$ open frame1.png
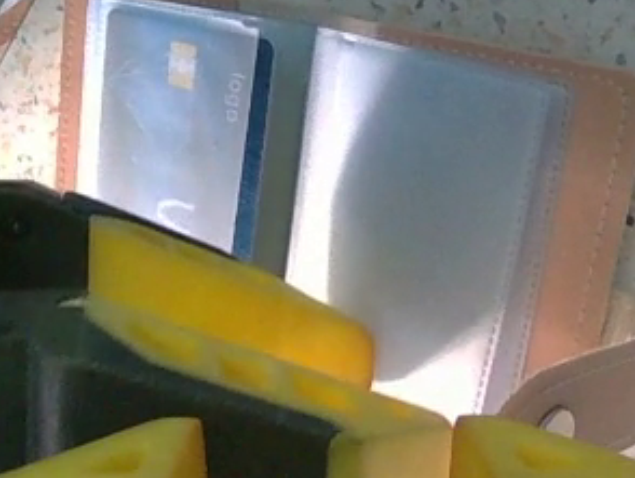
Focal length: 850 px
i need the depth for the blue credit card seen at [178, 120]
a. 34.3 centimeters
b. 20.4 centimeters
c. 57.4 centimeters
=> b.
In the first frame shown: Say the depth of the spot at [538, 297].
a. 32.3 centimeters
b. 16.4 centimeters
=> b.
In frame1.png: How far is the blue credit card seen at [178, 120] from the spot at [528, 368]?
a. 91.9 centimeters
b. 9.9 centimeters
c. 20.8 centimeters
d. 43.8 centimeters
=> b.
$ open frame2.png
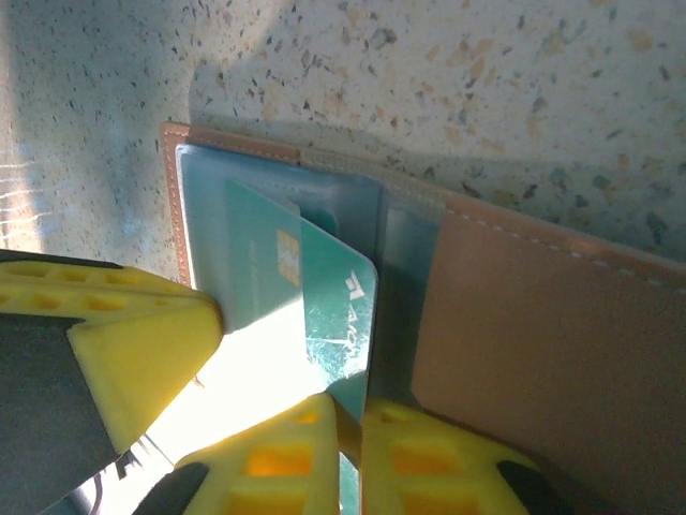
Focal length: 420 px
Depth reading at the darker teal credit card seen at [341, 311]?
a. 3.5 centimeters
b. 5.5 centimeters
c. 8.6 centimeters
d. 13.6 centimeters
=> c.
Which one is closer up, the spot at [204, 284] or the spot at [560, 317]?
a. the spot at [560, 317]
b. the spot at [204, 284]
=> a.
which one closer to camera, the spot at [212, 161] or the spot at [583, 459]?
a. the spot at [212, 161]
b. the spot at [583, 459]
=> b.
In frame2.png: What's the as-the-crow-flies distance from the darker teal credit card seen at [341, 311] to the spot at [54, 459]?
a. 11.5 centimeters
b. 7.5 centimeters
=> b.
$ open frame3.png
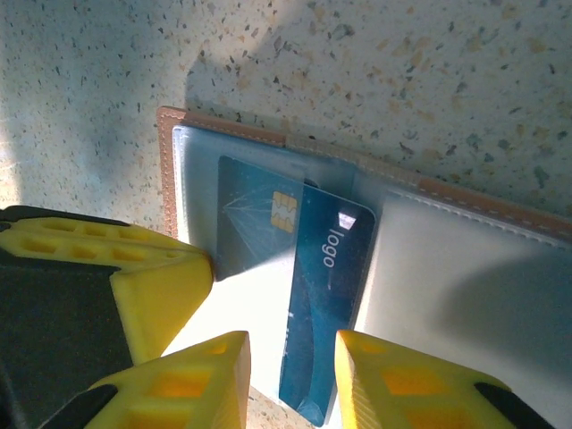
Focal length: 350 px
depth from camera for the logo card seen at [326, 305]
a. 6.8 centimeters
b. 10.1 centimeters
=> b.
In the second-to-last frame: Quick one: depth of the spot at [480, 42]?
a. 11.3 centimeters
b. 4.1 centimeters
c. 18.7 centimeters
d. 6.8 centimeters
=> d.
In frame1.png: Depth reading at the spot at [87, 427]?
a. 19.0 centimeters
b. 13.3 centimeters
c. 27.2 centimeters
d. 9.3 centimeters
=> d.
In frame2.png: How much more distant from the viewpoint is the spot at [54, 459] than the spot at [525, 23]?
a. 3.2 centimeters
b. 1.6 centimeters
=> a.
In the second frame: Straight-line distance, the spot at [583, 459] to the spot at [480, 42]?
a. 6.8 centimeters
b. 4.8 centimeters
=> a.
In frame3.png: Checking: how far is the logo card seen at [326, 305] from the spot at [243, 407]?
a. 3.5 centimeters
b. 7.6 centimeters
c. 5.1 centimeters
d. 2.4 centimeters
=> a.
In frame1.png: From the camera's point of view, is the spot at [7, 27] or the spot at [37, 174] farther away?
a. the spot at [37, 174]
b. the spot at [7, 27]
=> a.
